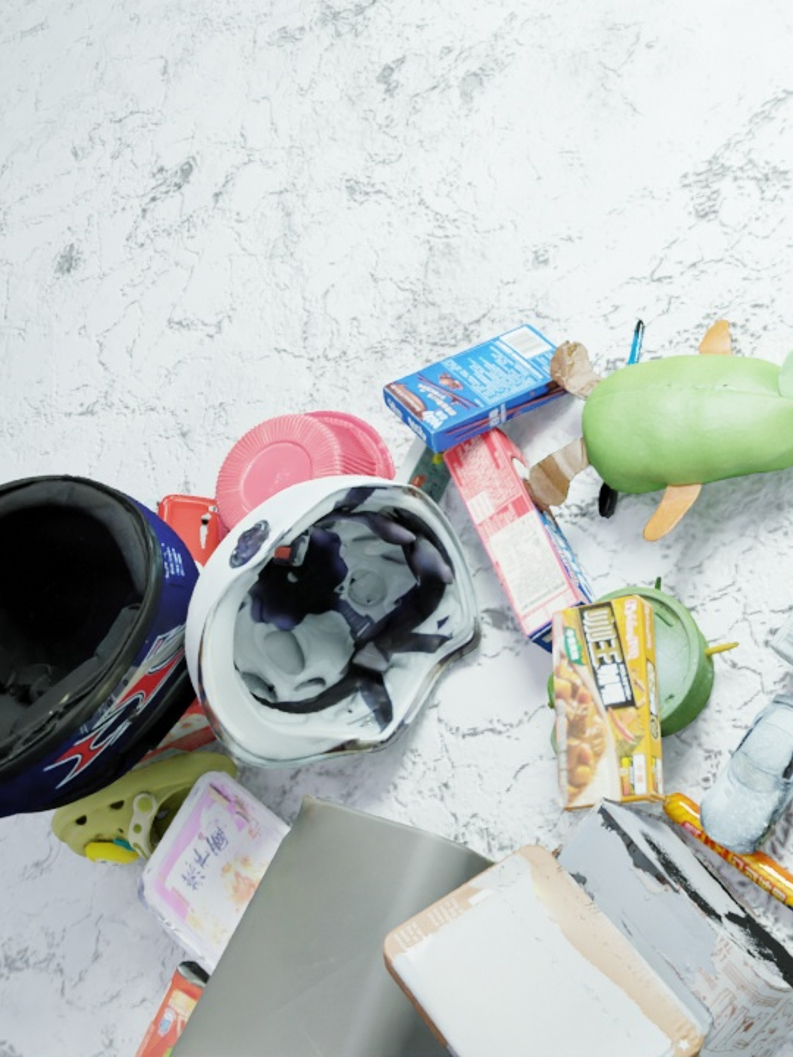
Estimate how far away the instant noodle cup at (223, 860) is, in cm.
115.6
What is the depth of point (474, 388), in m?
1.170
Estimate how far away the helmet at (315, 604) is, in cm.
112.5
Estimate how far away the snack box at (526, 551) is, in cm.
114.2
